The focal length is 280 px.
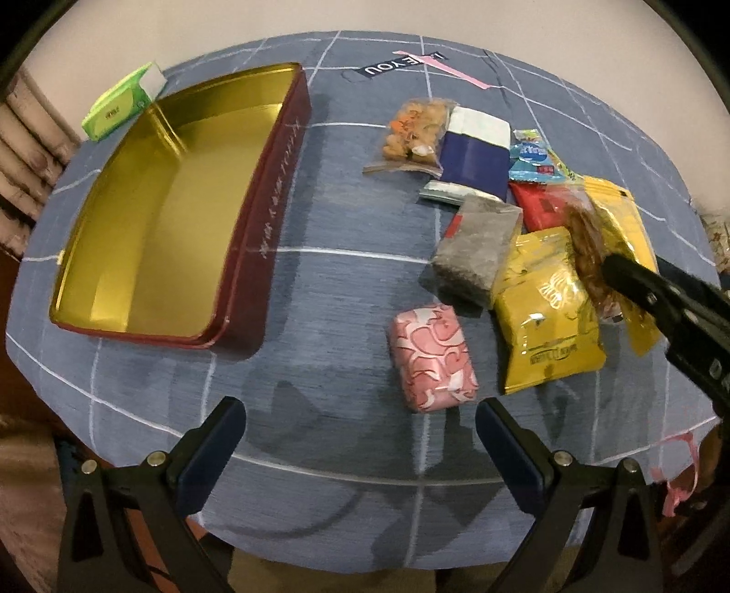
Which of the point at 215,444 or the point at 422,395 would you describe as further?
the point at 422,395

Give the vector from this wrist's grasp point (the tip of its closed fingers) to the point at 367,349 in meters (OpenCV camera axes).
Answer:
(0.004, -0.017, 0.017)

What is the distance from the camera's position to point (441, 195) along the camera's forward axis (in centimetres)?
16.0

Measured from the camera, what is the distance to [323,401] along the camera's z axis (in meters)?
0.140

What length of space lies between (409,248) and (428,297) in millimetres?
32

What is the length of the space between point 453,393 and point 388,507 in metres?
0.071

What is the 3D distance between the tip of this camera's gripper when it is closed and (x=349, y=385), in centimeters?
1.3

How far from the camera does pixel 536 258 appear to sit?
0.142 metres

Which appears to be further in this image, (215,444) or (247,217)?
(247,217)

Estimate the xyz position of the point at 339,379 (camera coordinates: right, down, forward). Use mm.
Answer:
(-11, 34, 143)

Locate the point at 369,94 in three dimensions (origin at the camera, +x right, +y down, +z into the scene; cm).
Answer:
(0.9, -21.1, 20.8)

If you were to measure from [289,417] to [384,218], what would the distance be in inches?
5.09

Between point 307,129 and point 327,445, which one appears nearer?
point 327,445

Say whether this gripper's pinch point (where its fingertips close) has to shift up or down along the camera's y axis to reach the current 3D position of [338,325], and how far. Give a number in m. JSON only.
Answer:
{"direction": "up", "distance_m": 0.029}

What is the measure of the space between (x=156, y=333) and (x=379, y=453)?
0.158 metres

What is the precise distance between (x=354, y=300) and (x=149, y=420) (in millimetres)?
156

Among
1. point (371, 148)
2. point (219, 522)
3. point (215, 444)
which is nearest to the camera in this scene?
point (215, 444)

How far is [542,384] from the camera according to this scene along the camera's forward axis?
0.137 metres

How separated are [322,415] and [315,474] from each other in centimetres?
3.3

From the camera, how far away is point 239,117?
203 millimetres

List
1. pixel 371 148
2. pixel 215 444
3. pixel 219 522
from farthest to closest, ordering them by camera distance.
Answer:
pixel 371 148 > pixel 219 522 > pixel 215 444

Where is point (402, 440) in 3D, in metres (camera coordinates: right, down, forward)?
(0.021, 0.065, 0.133)

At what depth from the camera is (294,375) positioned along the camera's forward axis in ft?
0.472

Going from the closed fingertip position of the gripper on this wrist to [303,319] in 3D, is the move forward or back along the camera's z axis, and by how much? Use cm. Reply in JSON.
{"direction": "forward", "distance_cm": 2.2}

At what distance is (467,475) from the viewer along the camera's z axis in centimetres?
12.6

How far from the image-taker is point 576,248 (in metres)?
0.135
